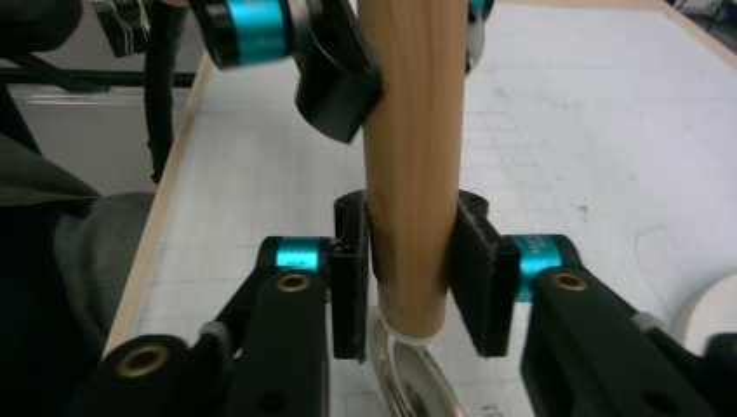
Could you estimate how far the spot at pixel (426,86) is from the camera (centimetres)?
7.2
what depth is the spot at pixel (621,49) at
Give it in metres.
0.387
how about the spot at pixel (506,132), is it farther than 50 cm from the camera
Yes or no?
no
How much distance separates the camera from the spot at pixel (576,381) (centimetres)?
5.2
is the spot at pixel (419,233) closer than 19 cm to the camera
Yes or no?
yes
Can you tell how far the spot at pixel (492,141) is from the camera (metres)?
0.279
